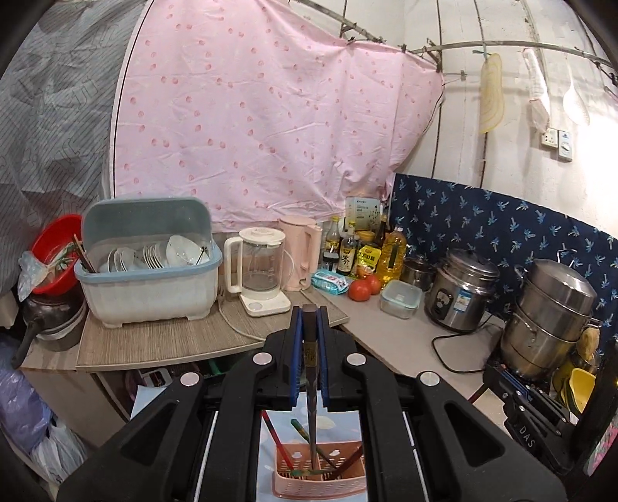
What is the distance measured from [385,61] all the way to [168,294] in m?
1.250

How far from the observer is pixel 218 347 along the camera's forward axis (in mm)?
510

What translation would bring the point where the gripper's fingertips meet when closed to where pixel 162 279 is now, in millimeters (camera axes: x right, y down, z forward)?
(-337, 31, 337)

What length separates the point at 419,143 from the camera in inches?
44.29

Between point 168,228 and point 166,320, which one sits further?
point 168,228

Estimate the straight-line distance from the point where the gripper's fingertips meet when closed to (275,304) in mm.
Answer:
585

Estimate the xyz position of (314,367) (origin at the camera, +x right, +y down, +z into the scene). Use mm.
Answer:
(3, 61, 113)

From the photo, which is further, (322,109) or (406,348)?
(322,109)

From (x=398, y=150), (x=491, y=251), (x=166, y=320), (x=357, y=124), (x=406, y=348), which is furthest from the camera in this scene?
(x=398, y=150)

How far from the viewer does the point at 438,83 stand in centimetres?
88.0

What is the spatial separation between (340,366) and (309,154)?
2.965 ft

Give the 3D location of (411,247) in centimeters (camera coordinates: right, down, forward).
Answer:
(54.6, -1.7, 119.5)

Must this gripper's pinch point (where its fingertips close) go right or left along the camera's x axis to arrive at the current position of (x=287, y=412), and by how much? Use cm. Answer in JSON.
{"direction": "left", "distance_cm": 4.7}

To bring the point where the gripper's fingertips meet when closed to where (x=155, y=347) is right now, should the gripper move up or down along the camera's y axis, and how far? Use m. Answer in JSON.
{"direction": "down", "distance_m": 0.198}

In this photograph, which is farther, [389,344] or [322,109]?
[322,109]

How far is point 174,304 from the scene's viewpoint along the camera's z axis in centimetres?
51.7

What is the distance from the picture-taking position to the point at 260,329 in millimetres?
605

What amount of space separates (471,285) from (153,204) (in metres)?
0.994

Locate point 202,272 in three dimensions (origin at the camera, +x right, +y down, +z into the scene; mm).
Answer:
(-255, 52, 523)

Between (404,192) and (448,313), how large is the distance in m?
0.698

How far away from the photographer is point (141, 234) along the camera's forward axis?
2.000 ft

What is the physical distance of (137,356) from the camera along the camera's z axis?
0.403 meters

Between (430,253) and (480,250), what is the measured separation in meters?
0.290

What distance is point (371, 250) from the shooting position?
1.013 metres

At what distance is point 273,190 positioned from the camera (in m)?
0.859

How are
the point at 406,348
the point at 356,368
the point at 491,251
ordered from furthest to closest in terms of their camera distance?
the point at 491,251 > the point at 406,348 > the point at 356,368

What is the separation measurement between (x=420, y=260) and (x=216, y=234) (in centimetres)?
87.8
